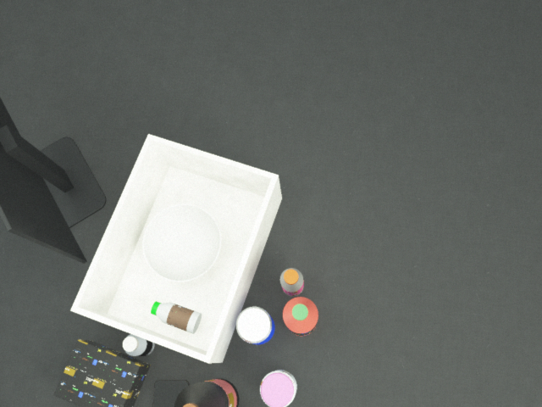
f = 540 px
Checking the bottle at (292, 281) against the spot at (492, 66), the one with less depth is the bottle at (292, 281).
The segment joining the spot at (130, 250) and the monitor at (32, 195) has a length of 0.3 m.
From the spot at (279, 237) to the jar at (278, 388) it is 0.4 m.
The straight-line distance between the spot at (492, 66) and the bottle at (292, 281) is 0.8 m.
From the lens, the jar at (278, 388) is about 1.0 m away.
The z-distance from the camera to the spot at (279, 237) is 1.3 m.
The spot at (62, 249) lies at a distance from the spot at (18, 114) of about 0.5 m.
Measured from the camera, the farther of the spot at (18, 114) and the monitor at (32, 195) is the spot at (18, 114).
